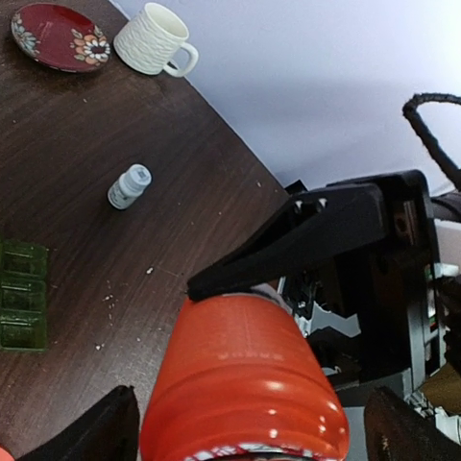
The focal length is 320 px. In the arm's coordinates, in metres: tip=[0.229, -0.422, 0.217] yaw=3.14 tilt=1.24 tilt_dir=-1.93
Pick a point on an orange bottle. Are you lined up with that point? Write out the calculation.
Orange bottle: pixel (242, 389)
Going straight down, the gripper lands at: (71, 416)
Offset right in the image ≈ -0.029 m, after correcting for the viewing angle (in raw pixels, the point is right of the landing spot)
Offset up in the image ≈ -0.002 m
Image right, in the arm's axes = (cos(yaw), sin(yaw)) = (cos(3.14), sin(3.14)) = (-1.000, 0.002)
Image up, in the arm's axes = (-sin(yaw), cos(yaw)) = (-0.002, -1.000)
Move = offset right · image right + offset up · image up = -0.029 · (-1.000, 0.002) + (-0.002) · (-0.002, -1.000) = (0.029, 0.002) m
Target = tip + move = (0.229, -0.422) + (0.029, 0.002) = (0.258, -0.420) m
Length of the move = √(0.029² + 0.002²) = 0.029 m
Lined up (within 0.02 m)? 0.029 ≥ 0.02, so no
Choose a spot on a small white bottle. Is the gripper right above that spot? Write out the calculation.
Small white bottle: pixel (127, 189)
Going straight down, the gripper lands at: (71, 416)
Offset right in the image ≈ -0.015 m, after correcting for the viewing angle (in raw pixels, the point is right of the landing spot)
Offset up in the image ≈ 0.216 m
Image right, in the arm's axes = (cos(yaw), sin(yaw)) = (cos(3.14), sin(3.14)) = (-1.000, 0.002)
Image up, in the arm's axes = (-sin(yaw), cos(yaw)) = (-0.002, -1.000)
Move = offset right · image right + offset up · image up = -0.015 · (-1.000, 0.002) + 0.216 · (-0.002, -1.000) = (0.015, -0.216) m
Target = tip + move = (0.229, -0.422) + (0.015, -0.216) = (0.244, -0.638) m
Length of the move = √(0.015² + (-0.216)²) = 0.217 m
Lined up (within 0.02 m)? 0.217 ≥ 0.02, so no
